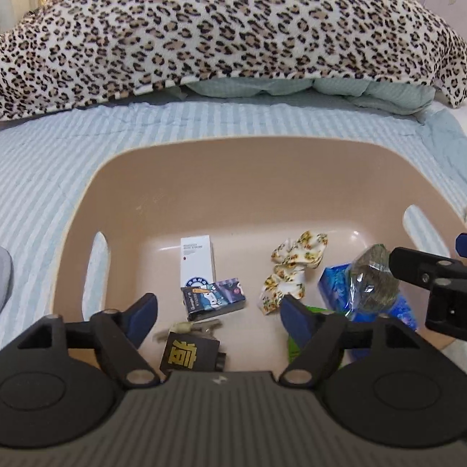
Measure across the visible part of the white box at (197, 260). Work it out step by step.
Physical size ≈ 3.3 cm
Edges: (180, 262), (213, 259)
Size in pixels = √((213 - 180)² + (262 - 259)²) = 33 px
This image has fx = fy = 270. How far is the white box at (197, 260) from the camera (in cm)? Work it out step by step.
Distance from the camera = focal length × physical size / size in pixels = 270 × 3.3 / 33 = 27.0 cm
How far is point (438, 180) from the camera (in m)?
0.386
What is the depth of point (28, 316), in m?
0.214
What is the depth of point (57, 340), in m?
0.070
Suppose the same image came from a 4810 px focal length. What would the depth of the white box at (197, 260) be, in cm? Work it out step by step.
Distance from the camera = focal length × physical size / size in pixels = 4810 × 3.3 / 33 = 481.0 cm
